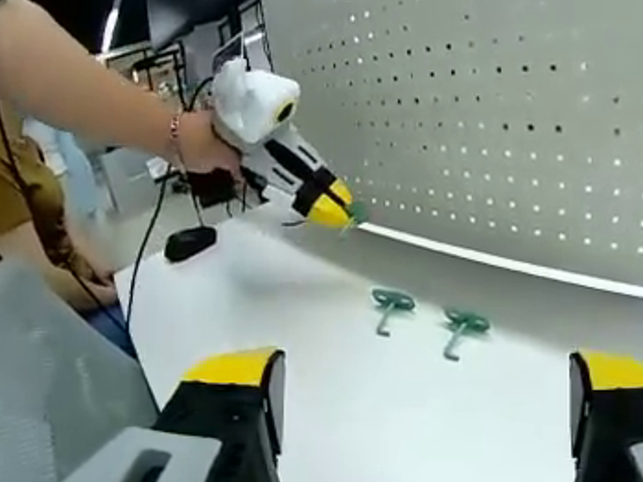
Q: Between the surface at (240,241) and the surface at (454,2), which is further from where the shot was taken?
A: the surface at (240,241)
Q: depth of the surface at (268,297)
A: ~18.0 in
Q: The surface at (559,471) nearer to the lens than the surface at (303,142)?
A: yes
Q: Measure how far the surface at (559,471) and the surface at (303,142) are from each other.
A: ~15.2 in
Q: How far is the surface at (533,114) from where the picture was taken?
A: ~10.9 in
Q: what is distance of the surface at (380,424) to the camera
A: ~10.2 in
